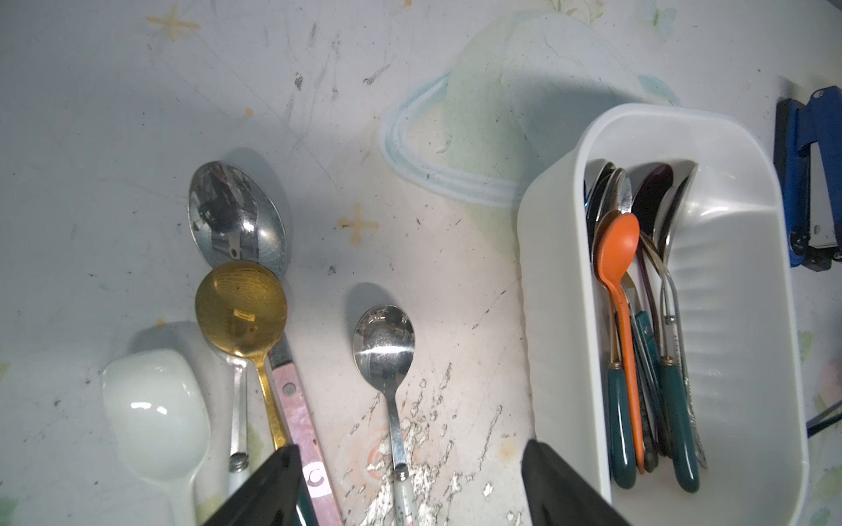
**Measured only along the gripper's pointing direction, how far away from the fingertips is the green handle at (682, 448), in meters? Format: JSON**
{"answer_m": 0.072}

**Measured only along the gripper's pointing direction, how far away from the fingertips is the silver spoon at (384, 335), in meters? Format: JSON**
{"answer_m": 0.067}

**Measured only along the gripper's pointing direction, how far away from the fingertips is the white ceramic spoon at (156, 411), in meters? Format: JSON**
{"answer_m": 0.034}

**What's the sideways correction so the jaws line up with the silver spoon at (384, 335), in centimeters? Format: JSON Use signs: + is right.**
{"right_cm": -1.5}

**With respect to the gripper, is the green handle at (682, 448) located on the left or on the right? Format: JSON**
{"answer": "right"}

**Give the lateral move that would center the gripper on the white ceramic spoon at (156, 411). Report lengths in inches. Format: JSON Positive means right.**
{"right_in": -4.7}

